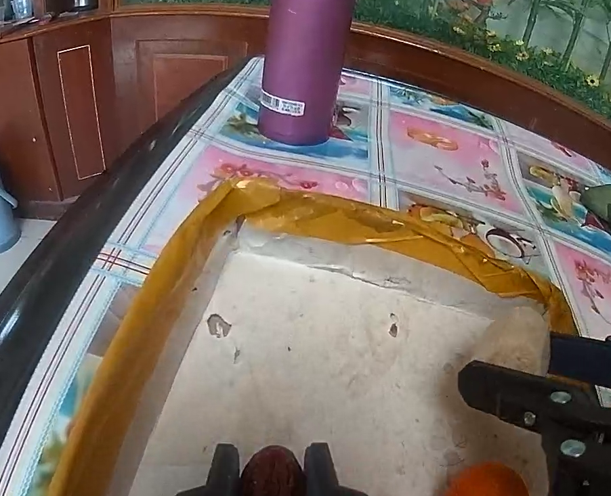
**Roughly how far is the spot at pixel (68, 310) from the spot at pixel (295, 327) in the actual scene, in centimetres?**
About 10.9 centimetres apart.

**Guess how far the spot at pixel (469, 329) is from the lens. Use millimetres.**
About 209 millimetres from the camera.

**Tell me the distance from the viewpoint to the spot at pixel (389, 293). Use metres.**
0.214 metres.

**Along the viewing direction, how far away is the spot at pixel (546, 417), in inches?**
About 4.1 inches.

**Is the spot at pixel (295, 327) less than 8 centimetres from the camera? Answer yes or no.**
no

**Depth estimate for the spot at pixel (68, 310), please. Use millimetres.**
Close to 173 millimetres.

